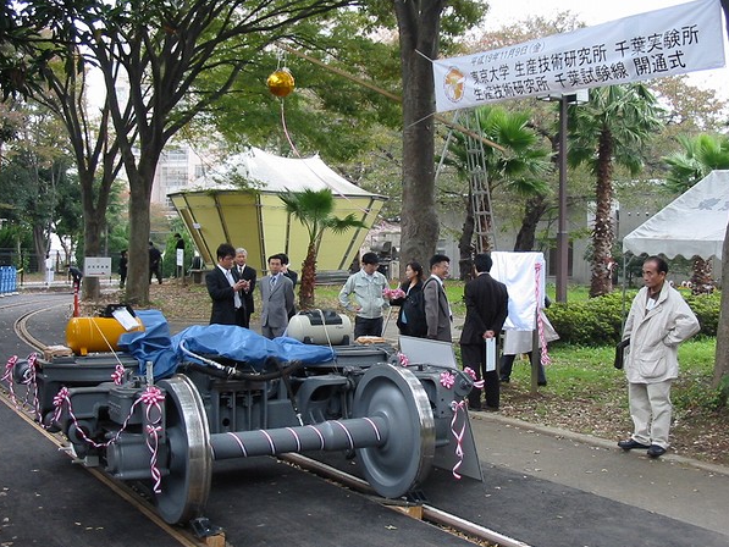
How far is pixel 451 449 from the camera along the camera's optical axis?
22.8 feet

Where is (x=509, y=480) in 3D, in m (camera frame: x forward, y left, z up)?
(7.35, -1.23, -1.75)

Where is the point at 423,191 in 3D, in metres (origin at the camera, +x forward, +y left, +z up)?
(13.08, -0.88, 1.24)

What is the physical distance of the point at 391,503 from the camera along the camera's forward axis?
647 centimetres

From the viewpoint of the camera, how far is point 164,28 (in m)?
17.2

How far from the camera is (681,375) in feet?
39.1

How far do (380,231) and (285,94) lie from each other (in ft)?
126

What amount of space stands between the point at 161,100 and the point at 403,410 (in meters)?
16.5

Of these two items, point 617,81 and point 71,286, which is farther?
point 71,286

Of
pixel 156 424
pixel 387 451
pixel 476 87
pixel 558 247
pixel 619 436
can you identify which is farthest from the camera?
pixel 558 247

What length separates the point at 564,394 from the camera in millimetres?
11344

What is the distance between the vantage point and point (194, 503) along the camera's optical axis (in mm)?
5518

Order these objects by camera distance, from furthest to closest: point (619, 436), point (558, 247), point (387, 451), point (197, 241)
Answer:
point (197, 241) > point (558, 247) > point (619, 436) > point (387, 451)

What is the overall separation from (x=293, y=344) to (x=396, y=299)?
3.52m

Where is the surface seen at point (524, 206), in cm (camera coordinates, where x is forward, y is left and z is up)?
(3462, -637, 265)

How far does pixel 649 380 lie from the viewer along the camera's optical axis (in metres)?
8.12

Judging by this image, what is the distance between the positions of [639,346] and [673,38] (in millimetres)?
3125

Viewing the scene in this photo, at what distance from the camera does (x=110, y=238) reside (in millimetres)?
55227

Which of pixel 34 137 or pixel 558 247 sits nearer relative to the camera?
pixel 558 247

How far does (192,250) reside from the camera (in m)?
41.7

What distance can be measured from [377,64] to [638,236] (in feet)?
26.7

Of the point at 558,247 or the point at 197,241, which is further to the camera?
the point at 197,241

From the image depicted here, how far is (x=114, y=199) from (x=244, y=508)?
164 feet
